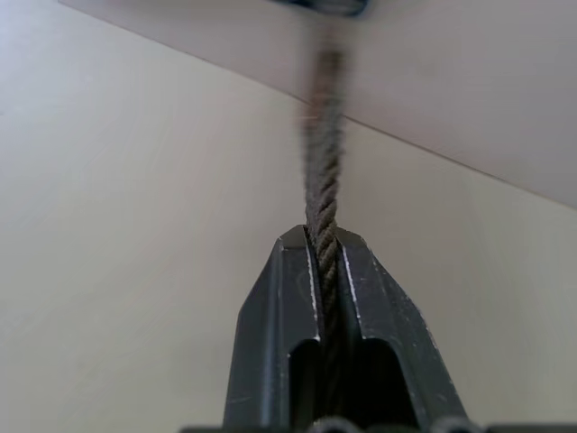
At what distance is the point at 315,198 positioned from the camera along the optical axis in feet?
0.277

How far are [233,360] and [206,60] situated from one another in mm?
136

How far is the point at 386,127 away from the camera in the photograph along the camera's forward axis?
0.123m

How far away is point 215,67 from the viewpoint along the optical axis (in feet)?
0.502

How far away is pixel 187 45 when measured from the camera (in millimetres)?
161

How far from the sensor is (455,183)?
0.116 m

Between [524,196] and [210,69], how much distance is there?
5.10 inches

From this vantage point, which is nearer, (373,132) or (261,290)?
(261,290)

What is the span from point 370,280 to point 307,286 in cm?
1.2

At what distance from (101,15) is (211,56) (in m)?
0.073

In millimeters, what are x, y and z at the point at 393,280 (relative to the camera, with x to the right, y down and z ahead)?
(21, 13, 69)

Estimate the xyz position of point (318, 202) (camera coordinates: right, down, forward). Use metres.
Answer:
(0.008, -0.003, 0.082)

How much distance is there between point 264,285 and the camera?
6.8 centimetres

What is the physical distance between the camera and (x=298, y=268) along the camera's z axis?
2.72 inches

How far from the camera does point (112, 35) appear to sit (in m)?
0.172

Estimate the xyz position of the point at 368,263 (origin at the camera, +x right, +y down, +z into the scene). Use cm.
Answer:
(1.6, 1.0, 7.1)

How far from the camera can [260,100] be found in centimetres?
13.9

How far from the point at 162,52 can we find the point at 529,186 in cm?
15.7

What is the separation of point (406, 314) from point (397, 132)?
77 mm

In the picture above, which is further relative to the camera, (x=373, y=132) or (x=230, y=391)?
(x=373, y=132)
